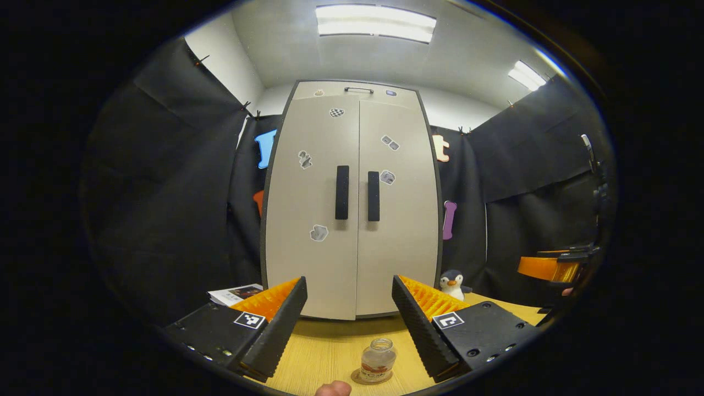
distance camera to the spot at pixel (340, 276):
0.357 m
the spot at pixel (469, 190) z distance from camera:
0.965 m
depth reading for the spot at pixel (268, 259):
0.354 m
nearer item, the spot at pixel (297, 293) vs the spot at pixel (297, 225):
the spot at pixel (297, 293)
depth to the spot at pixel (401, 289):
0.115 m
